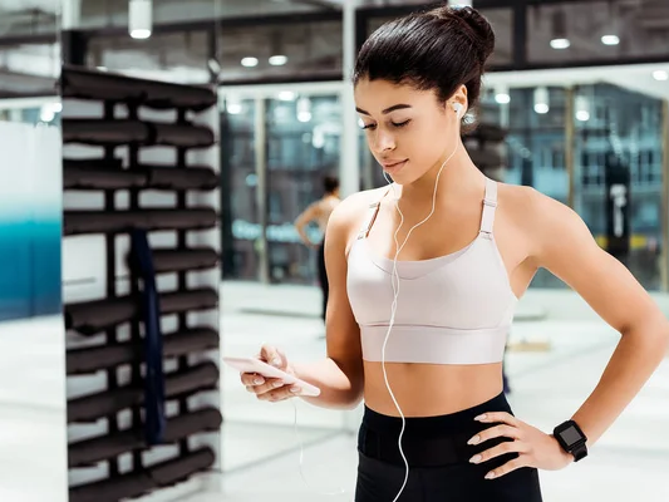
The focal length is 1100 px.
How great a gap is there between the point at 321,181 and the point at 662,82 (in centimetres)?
219

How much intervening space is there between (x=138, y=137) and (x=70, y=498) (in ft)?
5.29

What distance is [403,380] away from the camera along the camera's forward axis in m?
1.82

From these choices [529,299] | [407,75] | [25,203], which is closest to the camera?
[407,75]

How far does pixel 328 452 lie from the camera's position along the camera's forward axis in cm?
663

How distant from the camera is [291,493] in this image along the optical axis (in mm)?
5676

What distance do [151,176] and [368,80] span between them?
11.2 feet

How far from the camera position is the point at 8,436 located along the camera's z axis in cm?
400

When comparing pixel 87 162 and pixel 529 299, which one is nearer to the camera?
pixel 87 162

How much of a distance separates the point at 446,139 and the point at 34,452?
2938mm

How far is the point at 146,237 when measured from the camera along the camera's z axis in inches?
196

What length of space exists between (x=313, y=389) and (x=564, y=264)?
463mm

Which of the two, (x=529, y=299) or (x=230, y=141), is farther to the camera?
(x=529, y=299)

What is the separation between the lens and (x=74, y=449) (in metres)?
4.63

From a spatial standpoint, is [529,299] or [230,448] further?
[529,299]

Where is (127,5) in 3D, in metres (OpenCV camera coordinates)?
(-0.94, -1.12, 5.00)

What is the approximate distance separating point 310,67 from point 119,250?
2232 millimetres

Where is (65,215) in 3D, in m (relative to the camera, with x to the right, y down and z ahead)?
(-1.10, -0.15, 4.50)

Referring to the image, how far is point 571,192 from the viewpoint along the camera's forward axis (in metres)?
7.61

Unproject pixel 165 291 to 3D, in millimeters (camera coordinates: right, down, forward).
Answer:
(-817, 197, 5308)

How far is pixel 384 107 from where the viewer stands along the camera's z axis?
1.74 metres

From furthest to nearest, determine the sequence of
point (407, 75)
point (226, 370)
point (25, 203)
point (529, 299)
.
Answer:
point (529, 299)
point (226, 370)
point (25, 203)
point (407, 75)

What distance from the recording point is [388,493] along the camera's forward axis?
1836 millimetres
